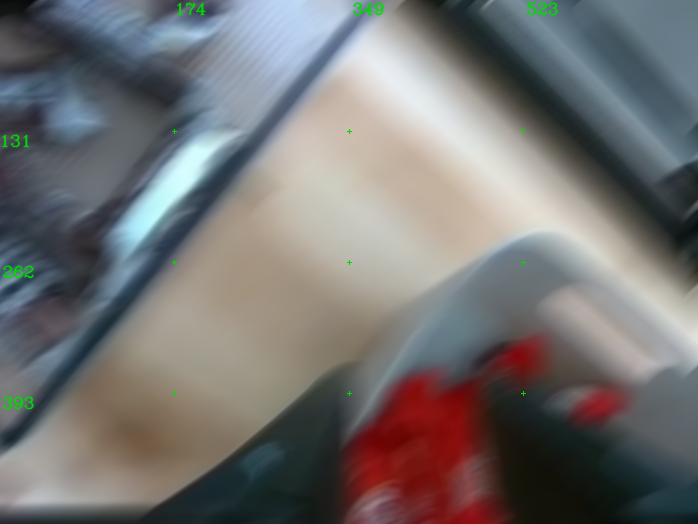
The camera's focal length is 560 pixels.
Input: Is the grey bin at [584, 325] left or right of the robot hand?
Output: Right
